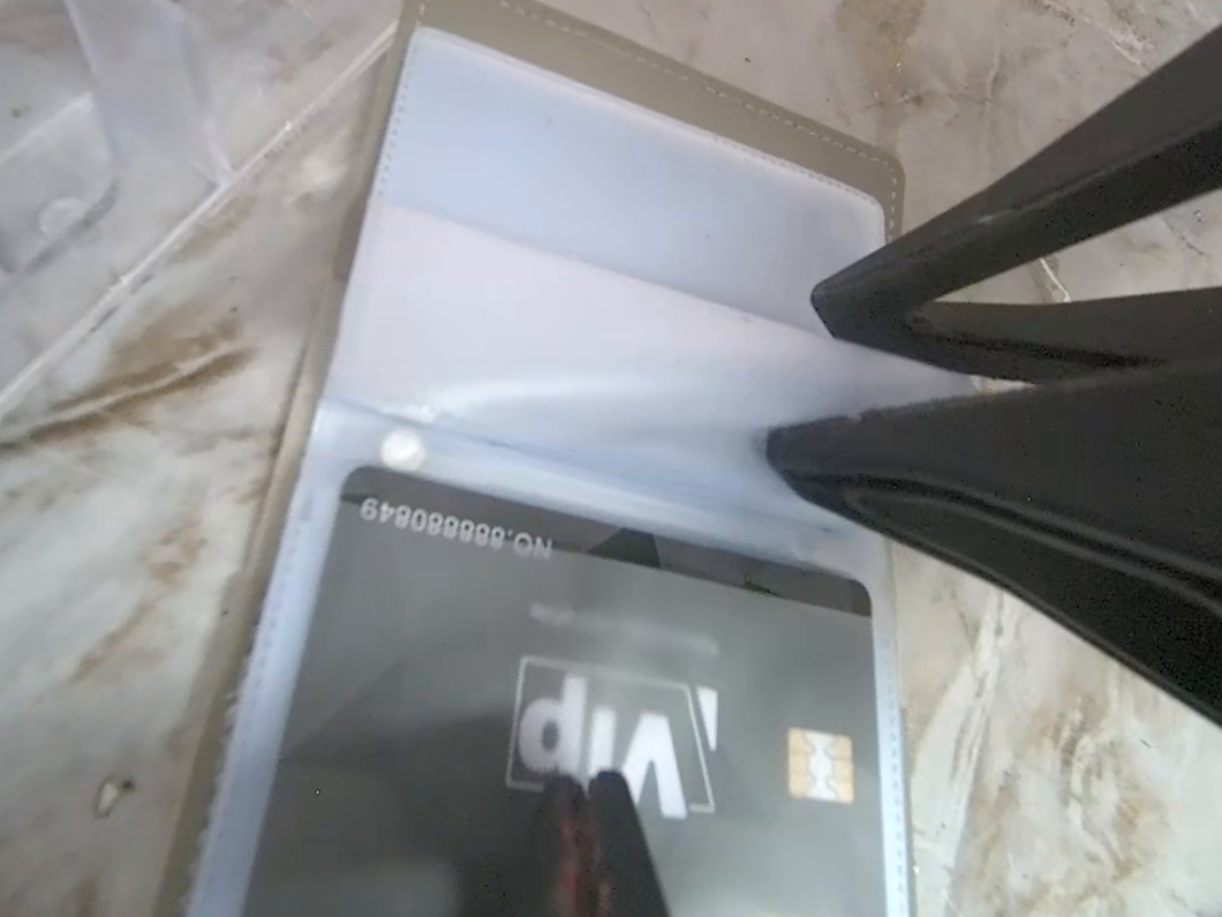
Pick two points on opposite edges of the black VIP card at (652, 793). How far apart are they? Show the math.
True span ≈ 8.1 cm
Edges: (291, 710), (881, 846)
Span in pixels = √((881 - 291)² + (846 - 710)²) = 605 px
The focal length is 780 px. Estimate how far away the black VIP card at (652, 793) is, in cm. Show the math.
Distance = focal length × true span / span in pixels = 780 × 8.1 / 605 = 10.4 cm
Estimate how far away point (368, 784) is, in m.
0.09
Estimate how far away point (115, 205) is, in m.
0.11
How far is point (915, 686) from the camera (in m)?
0.13
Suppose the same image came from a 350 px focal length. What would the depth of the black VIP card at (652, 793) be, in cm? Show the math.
Distance = focal length × true span / span in pixels = 350 × 8.1 / 605 = 4.7 cm
